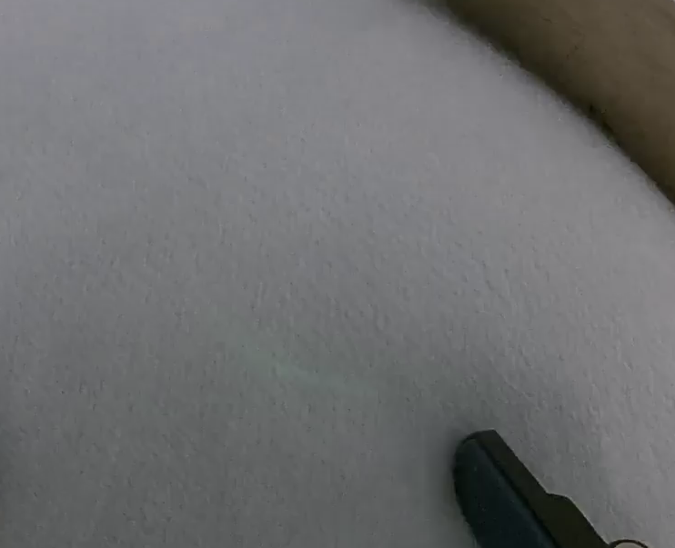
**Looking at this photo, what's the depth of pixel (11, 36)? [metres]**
about 0.161 m

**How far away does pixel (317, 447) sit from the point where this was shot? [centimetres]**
about 9.8 cm

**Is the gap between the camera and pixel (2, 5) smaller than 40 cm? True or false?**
true

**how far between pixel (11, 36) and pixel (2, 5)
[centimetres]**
about 3.1 cm

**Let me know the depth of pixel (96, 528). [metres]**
about 0.082 m

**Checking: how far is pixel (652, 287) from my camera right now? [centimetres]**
about 13.1 cm

